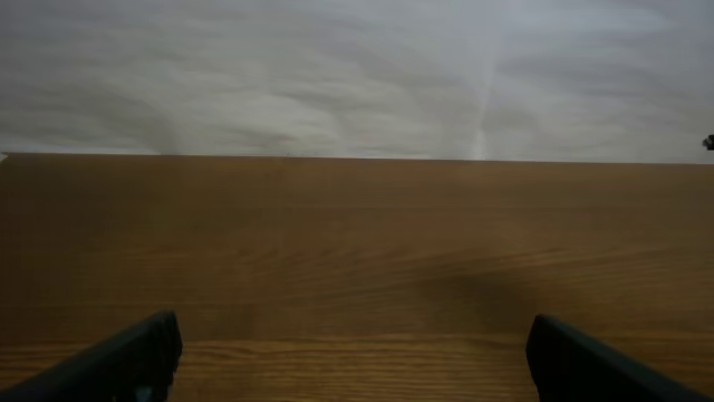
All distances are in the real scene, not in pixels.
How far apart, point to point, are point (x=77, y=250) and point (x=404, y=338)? approx. 36.6 centimetres
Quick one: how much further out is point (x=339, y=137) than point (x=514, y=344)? approx. 32.8 centimetres
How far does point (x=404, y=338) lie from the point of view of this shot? approx. 30.9 centimetres
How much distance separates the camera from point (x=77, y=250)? approx. 39.8 centimetres
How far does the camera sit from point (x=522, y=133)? approx. 64.2 centimetres
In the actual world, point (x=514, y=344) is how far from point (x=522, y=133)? approx. 44.8 centimetres
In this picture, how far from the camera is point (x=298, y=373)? approx. 27.7 centimetres
